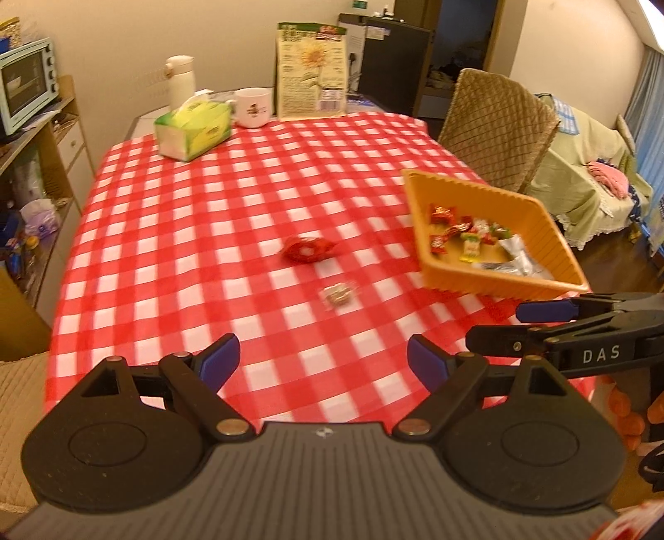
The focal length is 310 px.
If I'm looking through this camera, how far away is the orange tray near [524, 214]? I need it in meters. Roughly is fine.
0.46

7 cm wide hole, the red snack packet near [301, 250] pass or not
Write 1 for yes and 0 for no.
1

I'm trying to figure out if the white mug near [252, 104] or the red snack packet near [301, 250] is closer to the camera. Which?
red snack packet

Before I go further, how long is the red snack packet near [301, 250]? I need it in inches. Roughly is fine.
2

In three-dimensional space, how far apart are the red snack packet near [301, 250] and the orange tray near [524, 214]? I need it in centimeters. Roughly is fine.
40

